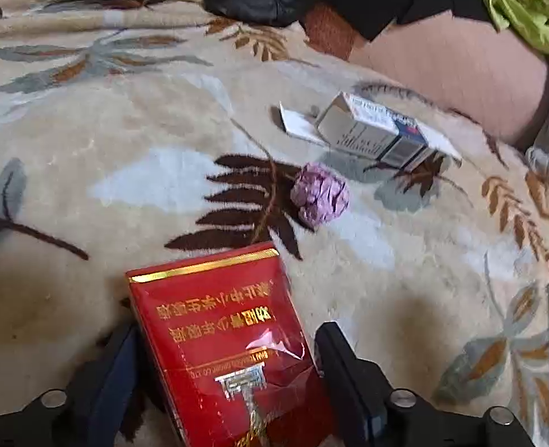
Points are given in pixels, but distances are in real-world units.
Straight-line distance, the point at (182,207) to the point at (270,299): 2.6 in.
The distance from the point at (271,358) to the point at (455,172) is 11.0 in.
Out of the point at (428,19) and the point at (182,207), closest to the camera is the point at (182,207).
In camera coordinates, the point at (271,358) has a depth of 4.1 in.
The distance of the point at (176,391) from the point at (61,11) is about 14.2 in.
